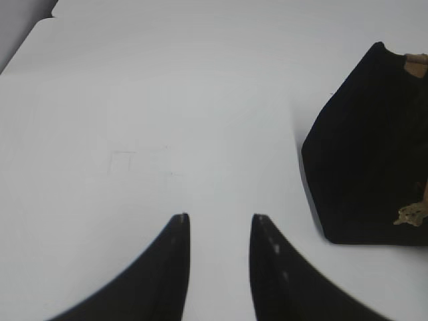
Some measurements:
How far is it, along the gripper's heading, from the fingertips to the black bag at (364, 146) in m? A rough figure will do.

0.22 m.

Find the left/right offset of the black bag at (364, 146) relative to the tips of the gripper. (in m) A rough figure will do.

For the black bag at (364, 146): 0.15 m right.

